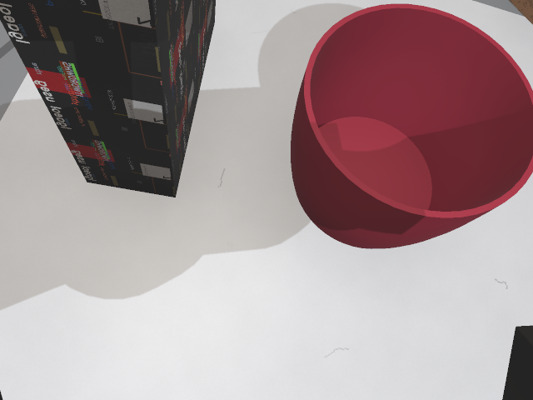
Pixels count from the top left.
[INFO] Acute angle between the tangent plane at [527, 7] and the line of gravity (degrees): 0°
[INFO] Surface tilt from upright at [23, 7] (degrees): 0°
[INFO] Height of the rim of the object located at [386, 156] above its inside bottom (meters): 0.08 metres
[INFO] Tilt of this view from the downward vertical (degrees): 23°
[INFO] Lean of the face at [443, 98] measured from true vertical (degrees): 7°
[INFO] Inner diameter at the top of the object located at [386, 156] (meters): 0.10 metres
